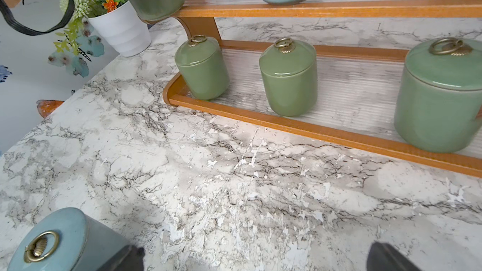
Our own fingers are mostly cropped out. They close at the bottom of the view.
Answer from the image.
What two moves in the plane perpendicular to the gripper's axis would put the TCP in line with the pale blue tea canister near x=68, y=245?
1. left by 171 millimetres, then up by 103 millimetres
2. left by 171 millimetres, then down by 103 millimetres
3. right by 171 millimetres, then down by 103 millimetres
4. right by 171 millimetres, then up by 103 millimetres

2

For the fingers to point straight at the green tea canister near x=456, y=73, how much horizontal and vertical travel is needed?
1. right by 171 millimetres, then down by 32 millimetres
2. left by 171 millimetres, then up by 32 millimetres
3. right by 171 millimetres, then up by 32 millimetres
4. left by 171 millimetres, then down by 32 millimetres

3

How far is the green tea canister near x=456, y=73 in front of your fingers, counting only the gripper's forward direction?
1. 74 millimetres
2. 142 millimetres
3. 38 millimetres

2

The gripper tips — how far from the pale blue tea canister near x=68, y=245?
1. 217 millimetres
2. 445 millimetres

1

